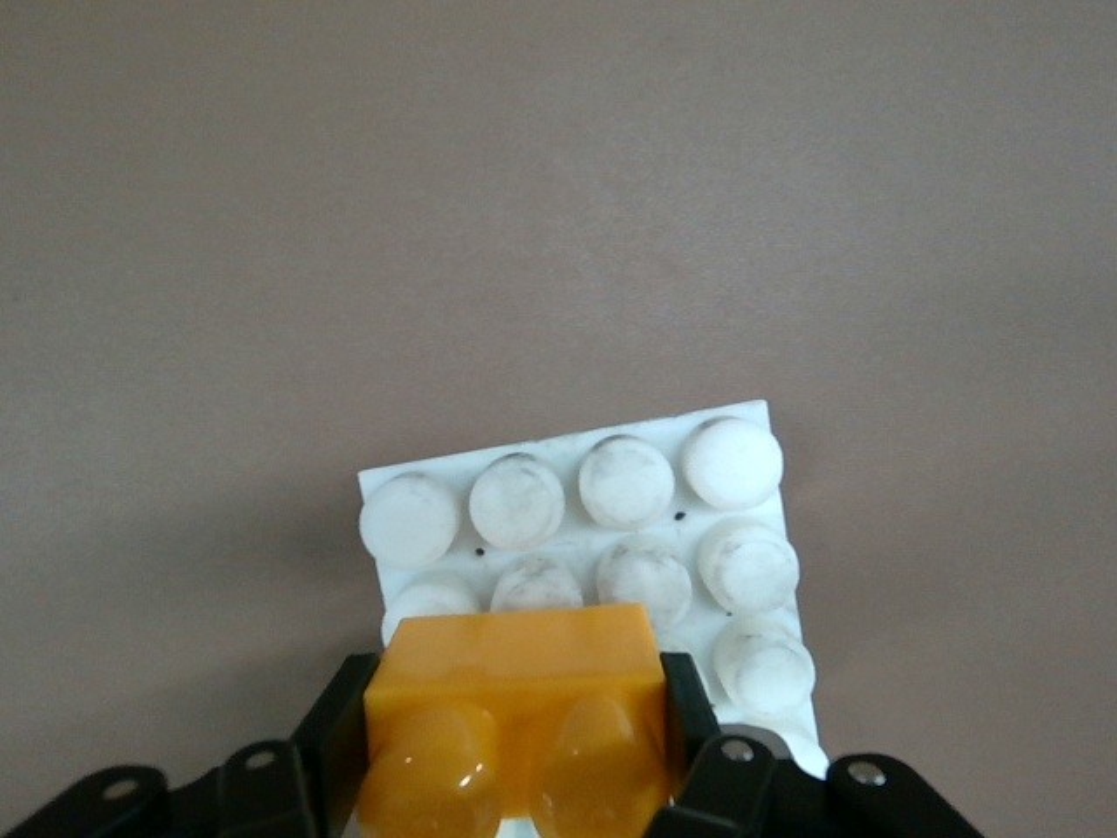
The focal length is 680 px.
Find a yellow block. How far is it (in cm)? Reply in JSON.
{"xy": [513, 714], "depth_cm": 13.6}
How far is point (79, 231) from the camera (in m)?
0.208
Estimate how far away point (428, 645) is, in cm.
15.5
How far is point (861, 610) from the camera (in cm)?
22.0
